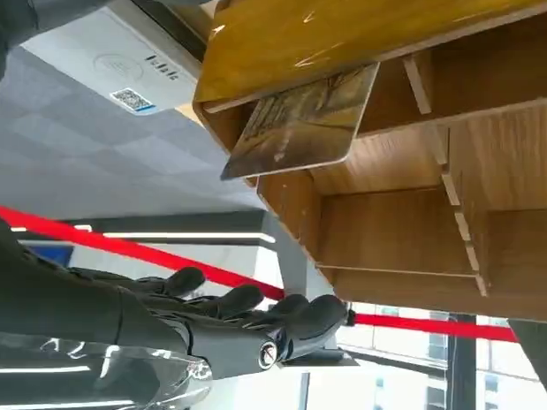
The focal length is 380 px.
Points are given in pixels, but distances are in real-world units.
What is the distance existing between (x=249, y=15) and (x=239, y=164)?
0.278 feet

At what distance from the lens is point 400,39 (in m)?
0.128

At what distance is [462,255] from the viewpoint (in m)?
0.212

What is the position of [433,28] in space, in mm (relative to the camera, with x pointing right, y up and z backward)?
(50, 55, -123)

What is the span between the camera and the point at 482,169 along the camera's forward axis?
0.211 metres

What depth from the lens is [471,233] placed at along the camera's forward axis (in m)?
0.189

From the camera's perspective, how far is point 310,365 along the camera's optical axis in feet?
3.805

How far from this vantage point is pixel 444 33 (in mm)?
120

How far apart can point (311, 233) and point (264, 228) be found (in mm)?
3137

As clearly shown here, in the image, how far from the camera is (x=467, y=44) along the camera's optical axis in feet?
0.491

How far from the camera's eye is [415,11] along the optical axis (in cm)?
12.8

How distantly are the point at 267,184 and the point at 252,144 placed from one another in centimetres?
8.0

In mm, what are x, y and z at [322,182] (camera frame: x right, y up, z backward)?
(33, 15, -265)

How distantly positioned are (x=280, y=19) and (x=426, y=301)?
0.181 metres

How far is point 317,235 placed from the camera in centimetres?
26.6

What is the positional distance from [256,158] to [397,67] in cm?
7.5

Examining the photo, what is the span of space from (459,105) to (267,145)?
7.0cm

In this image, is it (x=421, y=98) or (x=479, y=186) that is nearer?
(x=421, y=98)

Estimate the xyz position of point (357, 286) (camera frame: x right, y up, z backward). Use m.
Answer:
(0.057, -0.056, -0.267)

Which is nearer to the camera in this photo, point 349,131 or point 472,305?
point 349,131

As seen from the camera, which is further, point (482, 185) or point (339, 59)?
point (482, 185)
